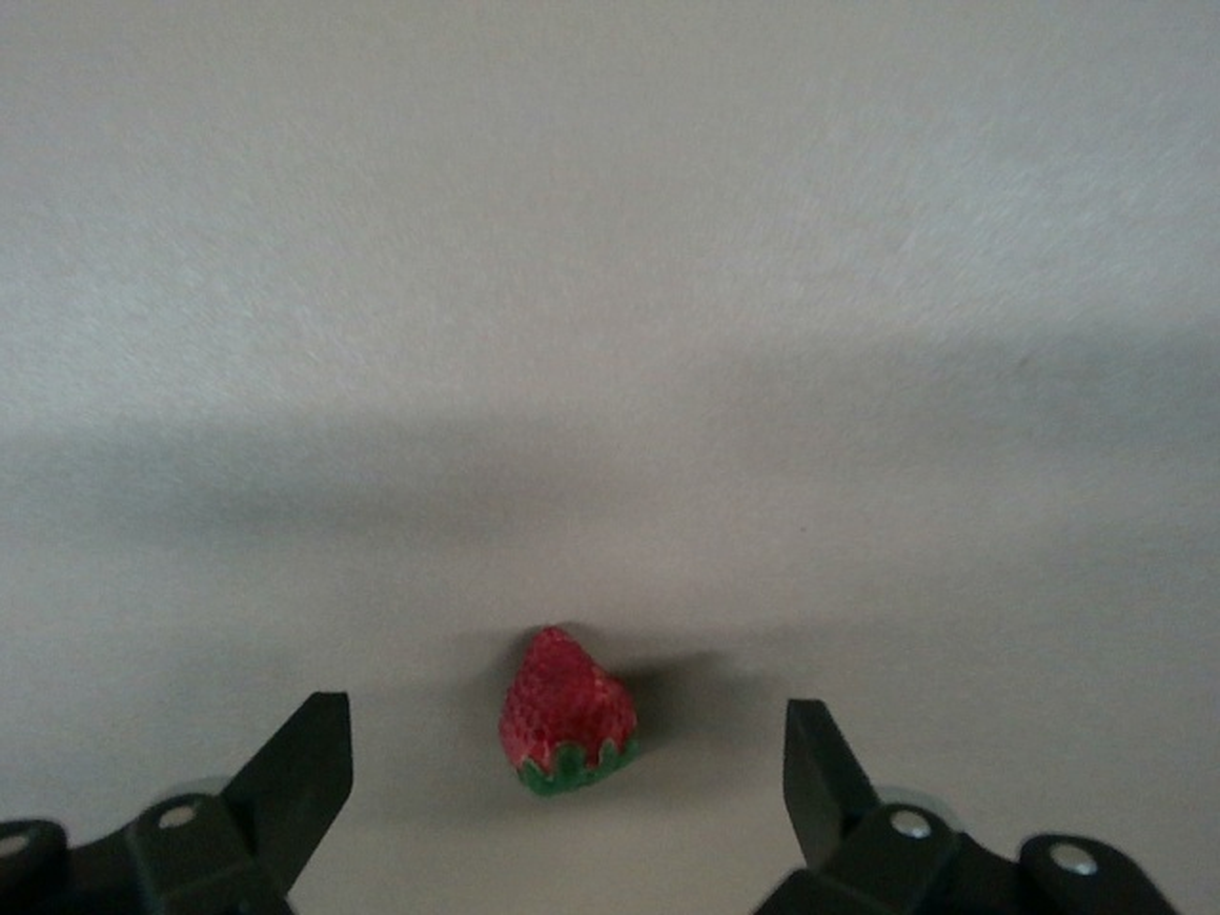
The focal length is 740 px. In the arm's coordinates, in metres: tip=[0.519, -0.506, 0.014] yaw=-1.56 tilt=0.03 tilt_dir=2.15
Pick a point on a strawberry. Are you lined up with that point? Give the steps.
Strawberry: pixel (565, 710)
Going straight down, the gripper lands at: (569, 744)
Error right in the picture ≈ 0.000 m
Error up in the picture ≈ 0.010 m
Picture right, in the arm's axes = (cos(yaw), sin(yaw)) = (cos(-1.56), sin(-1.56)) = (0.011, -1.000)
Picture up, in the arm's axes = (-sin(yaw), cos(yaw)) = (1.000, 0.011)
Move = error right × picture right + error up × picture up = 0.000 × (0.011, -1.000) + 0.010 × (1.000, 0.011) = (0.010, 0.000) m
Goal = tip + move = (0.519, -0.506) + (0.010, 0.000) = (0.529, -0.506) m
Distance to move = √(0.010² + 0.000²) = 0.010 m
Lined up (within 0.02 m)? 0.010 < 0.02, so yes
